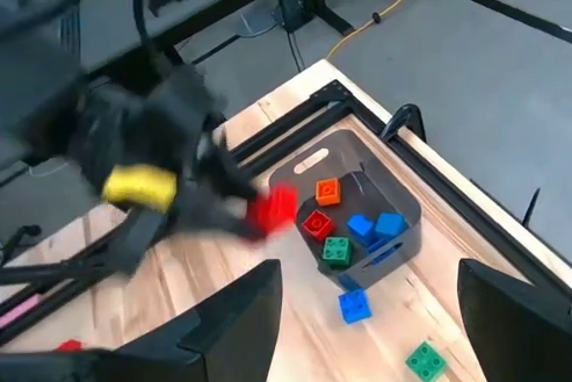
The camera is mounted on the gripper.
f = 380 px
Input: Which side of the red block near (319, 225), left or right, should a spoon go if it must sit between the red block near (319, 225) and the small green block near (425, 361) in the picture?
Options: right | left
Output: right
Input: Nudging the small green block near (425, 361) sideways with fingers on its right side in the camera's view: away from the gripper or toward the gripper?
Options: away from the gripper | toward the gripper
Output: toward the gripper
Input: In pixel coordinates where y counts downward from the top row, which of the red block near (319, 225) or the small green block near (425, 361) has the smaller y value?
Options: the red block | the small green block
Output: the red block
